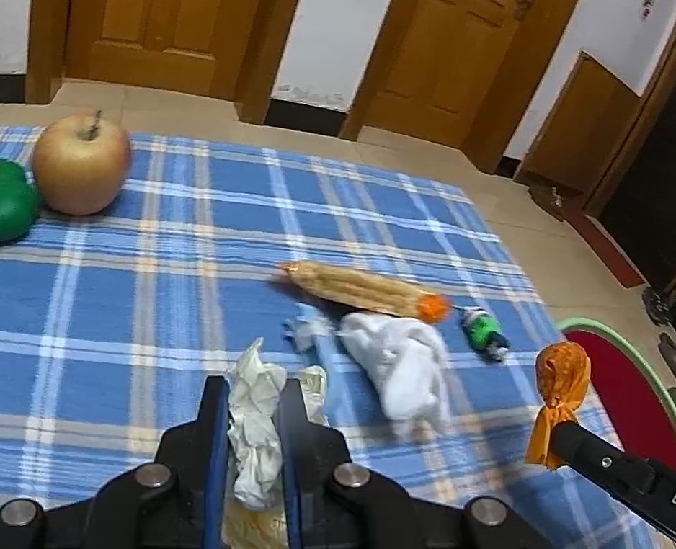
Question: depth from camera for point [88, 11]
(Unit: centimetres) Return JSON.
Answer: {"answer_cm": 137.8}

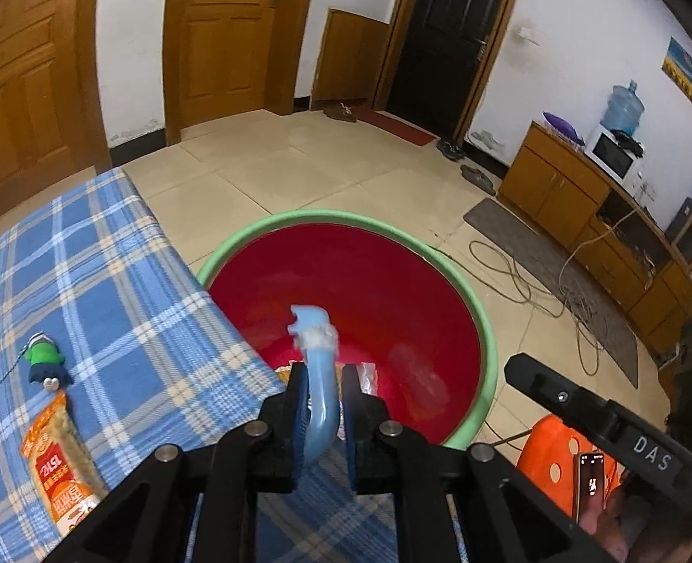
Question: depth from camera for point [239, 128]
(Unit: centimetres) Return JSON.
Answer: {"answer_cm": 163.6}

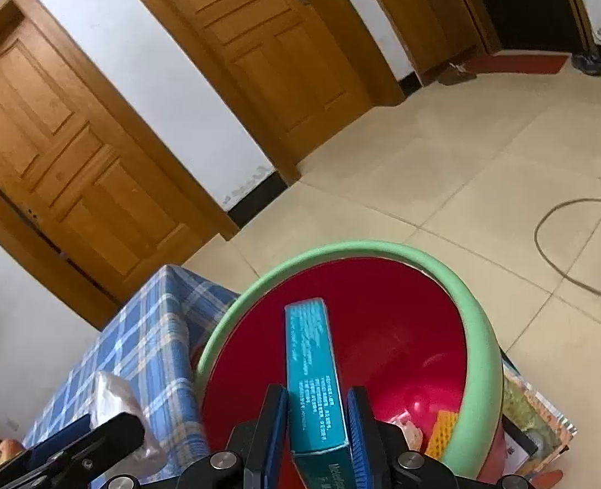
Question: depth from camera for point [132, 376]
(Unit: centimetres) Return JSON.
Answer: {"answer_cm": 29.2}

